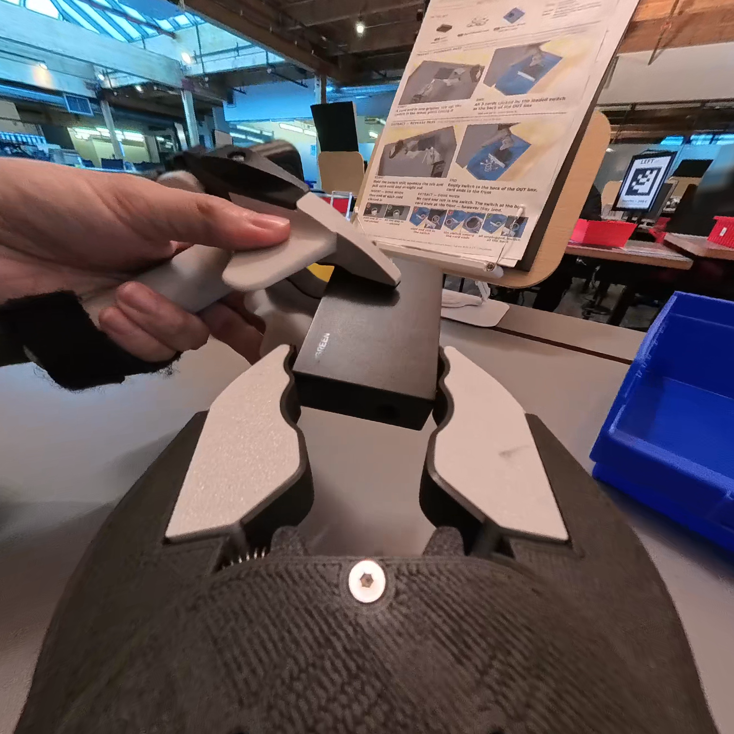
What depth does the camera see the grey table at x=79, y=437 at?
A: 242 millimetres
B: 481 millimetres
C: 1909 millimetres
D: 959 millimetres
A
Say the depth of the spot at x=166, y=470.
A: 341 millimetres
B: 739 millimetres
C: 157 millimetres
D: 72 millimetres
D
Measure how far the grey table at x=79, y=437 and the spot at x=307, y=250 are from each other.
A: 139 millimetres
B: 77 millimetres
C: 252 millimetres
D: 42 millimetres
C
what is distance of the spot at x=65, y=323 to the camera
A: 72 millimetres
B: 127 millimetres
B
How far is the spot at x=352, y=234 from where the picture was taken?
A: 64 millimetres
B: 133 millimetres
B
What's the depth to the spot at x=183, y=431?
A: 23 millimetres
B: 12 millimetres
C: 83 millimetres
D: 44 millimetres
C
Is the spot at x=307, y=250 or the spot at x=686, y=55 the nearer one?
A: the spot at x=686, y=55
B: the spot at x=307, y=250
B
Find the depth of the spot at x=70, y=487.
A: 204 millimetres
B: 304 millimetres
A
